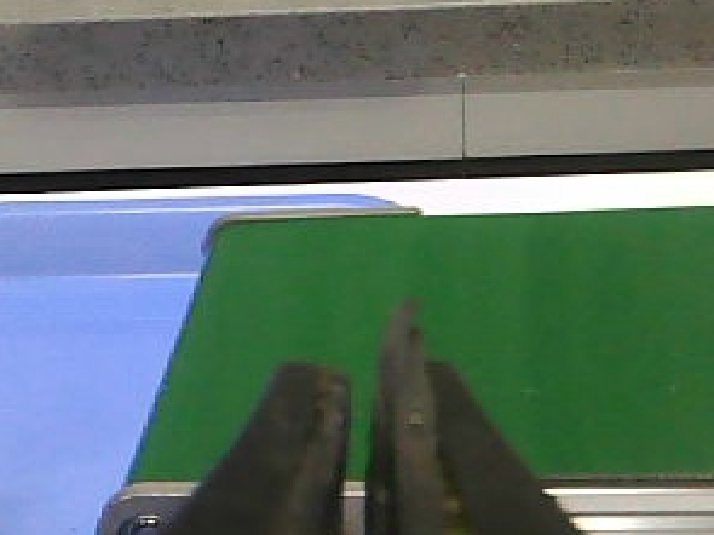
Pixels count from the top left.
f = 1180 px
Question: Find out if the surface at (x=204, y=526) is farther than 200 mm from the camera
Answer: no

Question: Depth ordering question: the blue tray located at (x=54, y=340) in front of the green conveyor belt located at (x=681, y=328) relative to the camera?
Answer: no

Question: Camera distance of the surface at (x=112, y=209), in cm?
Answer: 54.2 cm

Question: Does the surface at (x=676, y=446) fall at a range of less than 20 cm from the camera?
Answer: no

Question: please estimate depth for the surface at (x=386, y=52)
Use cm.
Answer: 59.1 cm

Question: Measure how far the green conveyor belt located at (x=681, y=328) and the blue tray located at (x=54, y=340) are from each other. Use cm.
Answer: 26.7 cm

